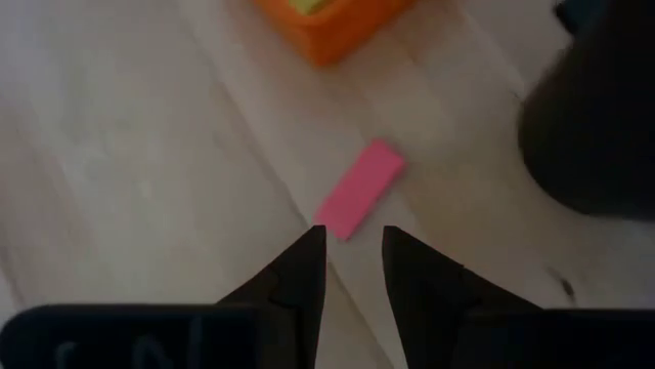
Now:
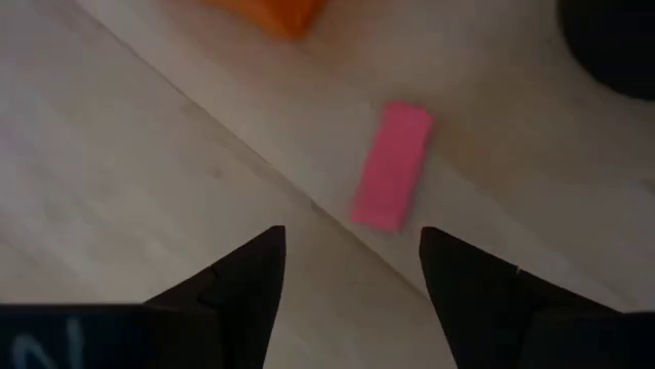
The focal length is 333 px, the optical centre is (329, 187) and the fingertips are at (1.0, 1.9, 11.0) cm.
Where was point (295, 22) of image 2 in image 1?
[323, 55]
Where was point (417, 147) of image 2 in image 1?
[384, 179]
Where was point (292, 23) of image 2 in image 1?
[321, 55]
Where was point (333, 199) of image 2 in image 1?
[307, 200]
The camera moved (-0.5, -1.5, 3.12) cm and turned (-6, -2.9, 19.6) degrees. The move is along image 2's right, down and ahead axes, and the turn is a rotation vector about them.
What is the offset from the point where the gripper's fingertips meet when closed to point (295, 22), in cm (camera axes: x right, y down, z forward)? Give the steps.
Same point in image 1: (323, 55)
Lens distortion: small
Without the rotation = (323, 55) rotated by (6, 2.9, -19.6) degrees = (288, 21)
Disparity in x = 288 - 295 = -7 px, too small to triangulate
Depth ~ 13.7 cm
Right of the camera = (x - centre x) * depth / focal length = (295 - 329) * 13.7 / 333 = -1.4 cm
Down from the camera = (y - centre y) * depth / focal length = (22 - 187) * 13.7 / 333 = -6.8 cm
From the fingertips = (right, down, depth) - fingertips = (-1.4, -6.8, 13.7) - (1.0, 1.9, 11.0) = (-2.4, -8.7, 2.7) cm
Would the fingertips close on that exact spot? no
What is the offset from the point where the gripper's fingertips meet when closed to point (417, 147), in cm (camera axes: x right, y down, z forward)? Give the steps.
Same point in image 1: (384, 179)
Lens distortion: small
Without the rotation = (384, 179) rotated by (6, 2.9, -19.6) degrees = (390, 123)
Disparity in x = 390 - 417 = -27 px
Pixels from centre = 390 - 329 = 61 px
Depth = (focal length * move right - pixels from centre * move ahead) / disparity = (333 * (-0.5) - 61 * 3.12) / (-27) = (-166.5 - 190.32) / (-27) = -356.82 / (-27) = 13.2 cm
Right of the camera = (x - centre x) * depth / focal length = (417 - 329) * 13.2 / 333 = 3.5 cm
Down from the camera = (y - centre y) * depth / focal length = (147 - 187) * 13.2 / 333 = -1.6 cm
From the fingertips = (right, down, depth) - fingertips = (3.5, -1.6, 13.2) - (1.0, 1.9, 11.0) = (2.5, -3.5, 2.2) cm
Would the fingertips close on that exact spot? no
